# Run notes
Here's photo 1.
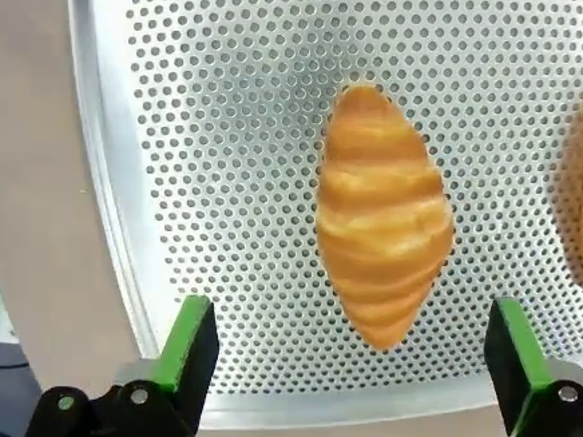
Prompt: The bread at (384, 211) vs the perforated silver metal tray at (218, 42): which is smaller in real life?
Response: bread

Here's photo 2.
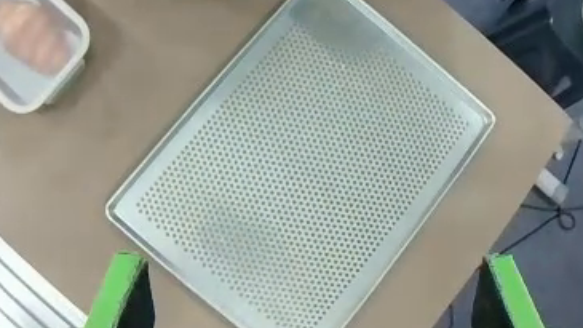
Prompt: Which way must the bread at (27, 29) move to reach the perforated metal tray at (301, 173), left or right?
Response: right

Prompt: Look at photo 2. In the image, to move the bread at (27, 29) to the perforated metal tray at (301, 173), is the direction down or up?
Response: down

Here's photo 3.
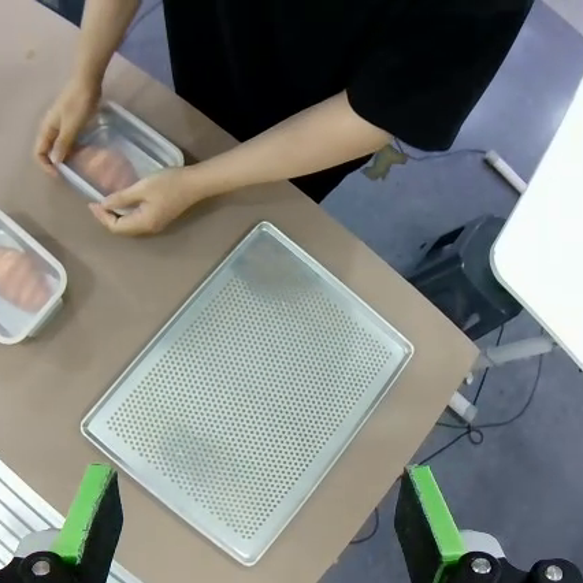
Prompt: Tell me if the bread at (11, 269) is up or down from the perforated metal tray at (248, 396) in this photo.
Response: up

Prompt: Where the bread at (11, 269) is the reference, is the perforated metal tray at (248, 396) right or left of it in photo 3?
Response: right

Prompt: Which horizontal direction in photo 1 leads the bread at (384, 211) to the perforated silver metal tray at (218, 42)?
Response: left

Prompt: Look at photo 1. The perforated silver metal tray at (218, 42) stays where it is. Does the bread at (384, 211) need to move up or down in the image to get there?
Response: up

